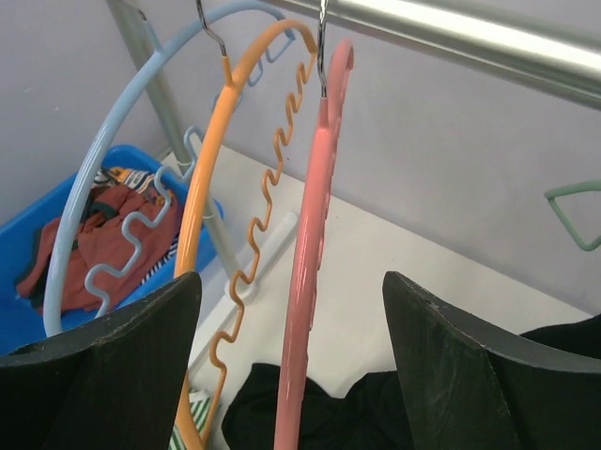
Input: Measure the gap from the fingertips to the bar located at x=547, y=58.
a: 12 in b: 8 in c: 5 in
Output: c
Input: My fingers vs the black garment located at x=368, y=419: how far apart, left to right?
a: right by 4 in b: left by 4 in
Output: a
